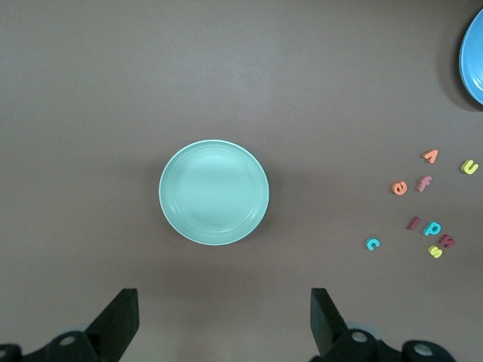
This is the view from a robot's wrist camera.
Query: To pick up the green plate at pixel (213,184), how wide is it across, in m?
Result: 0.196
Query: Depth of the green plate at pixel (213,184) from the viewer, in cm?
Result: 54.3
